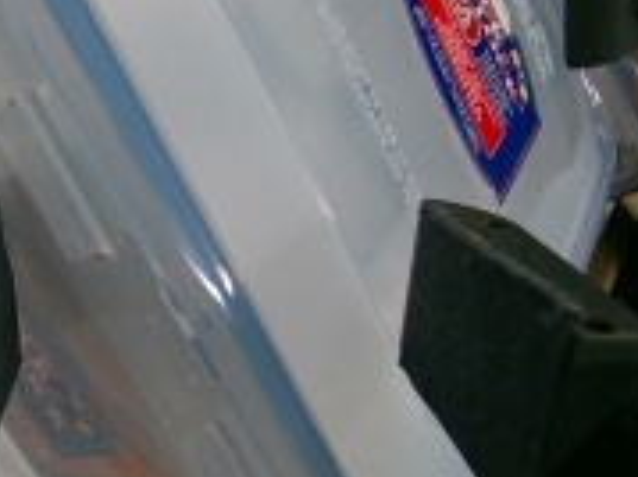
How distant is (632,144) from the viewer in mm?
366

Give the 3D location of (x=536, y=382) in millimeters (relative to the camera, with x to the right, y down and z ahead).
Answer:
(22, 15, 86)

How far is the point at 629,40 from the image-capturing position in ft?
0.721

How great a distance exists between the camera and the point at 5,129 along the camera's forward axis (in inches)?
3.66

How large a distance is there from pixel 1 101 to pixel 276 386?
49mm

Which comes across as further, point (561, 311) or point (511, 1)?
point (511, 1)

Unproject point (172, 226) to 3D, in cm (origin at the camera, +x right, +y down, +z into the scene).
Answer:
(-1.7, -0.1, 9.0)

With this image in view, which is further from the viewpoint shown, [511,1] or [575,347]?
[511,1]

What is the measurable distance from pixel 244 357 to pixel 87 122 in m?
0.034

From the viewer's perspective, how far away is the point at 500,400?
92 millimetres

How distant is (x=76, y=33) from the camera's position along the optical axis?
8.5 cm

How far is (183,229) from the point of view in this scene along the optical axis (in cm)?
9.1

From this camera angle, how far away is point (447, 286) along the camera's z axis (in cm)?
10.5

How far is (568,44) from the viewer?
222 millimetres

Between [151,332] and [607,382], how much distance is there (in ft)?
0.169
